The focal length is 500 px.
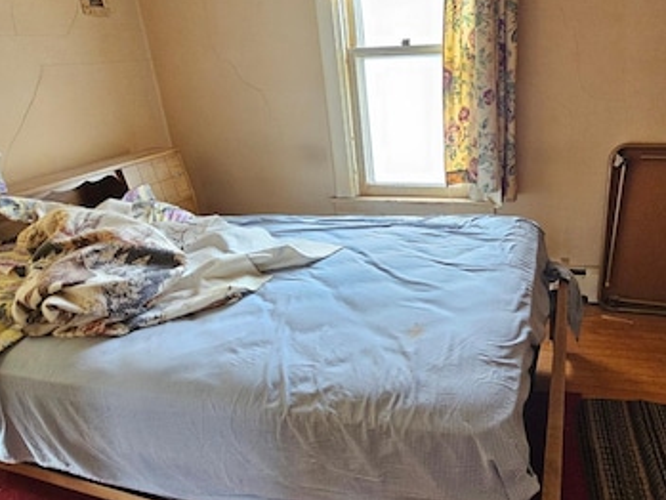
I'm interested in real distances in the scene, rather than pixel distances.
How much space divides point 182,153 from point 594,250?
2.51 meters

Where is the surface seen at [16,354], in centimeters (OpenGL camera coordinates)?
(-86, -29, -160)

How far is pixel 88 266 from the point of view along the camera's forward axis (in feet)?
5.76

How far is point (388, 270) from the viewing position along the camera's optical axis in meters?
1.80

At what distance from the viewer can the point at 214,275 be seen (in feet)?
6.10

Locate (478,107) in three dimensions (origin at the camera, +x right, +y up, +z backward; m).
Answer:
(0.72, 0.70, -2.33)

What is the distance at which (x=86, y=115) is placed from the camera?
2.79 metres

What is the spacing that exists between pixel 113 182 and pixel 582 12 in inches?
92.3

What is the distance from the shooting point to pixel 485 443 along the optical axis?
1.04 meters

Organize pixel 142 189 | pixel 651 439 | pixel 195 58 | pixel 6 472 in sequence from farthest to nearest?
pixel 195 58 > pixel 142 189 > pixel 6 472 > pixel 651 439

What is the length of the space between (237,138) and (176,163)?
373 mm

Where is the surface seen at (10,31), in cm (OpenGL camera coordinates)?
(-137, 97, -245)

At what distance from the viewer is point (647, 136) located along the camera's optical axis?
220 cm

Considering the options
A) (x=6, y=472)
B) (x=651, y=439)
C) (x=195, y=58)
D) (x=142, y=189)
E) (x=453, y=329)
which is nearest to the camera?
(x=453, y=329)

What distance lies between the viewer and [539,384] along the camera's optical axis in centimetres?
177

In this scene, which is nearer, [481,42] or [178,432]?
[178,432]

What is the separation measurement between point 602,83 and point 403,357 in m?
1.82

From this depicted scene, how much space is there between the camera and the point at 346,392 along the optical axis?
1214mm

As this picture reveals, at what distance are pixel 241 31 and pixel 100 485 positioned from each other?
87.9 inches

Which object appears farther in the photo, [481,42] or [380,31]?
[380,31]

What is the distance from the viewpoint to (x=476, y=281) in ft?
5.24

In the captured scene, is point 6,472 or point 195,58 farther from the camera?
point 195,58

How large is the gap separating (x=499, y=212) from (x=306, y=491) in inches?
72.9
